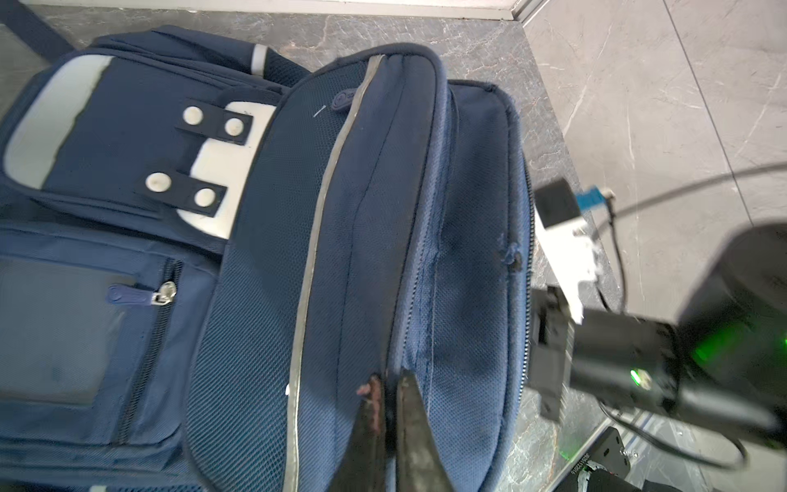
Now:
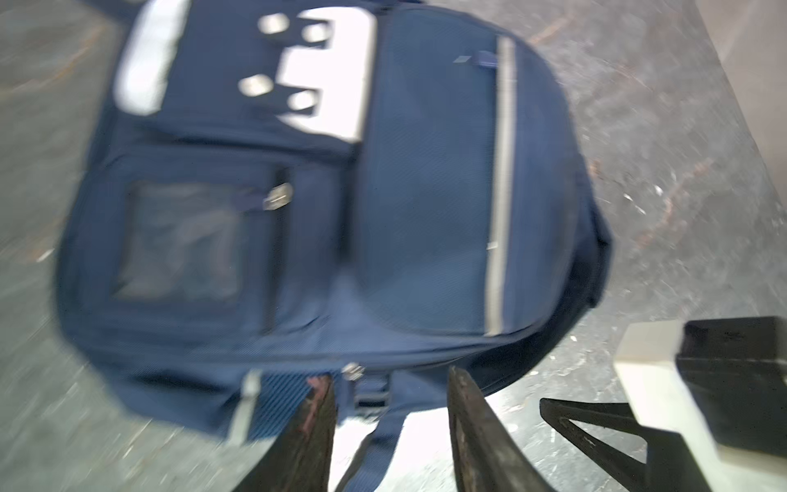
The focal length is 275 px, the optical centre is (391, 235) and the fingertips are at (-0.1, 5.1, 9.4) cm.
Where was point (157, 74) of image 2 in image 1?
[48, 148]
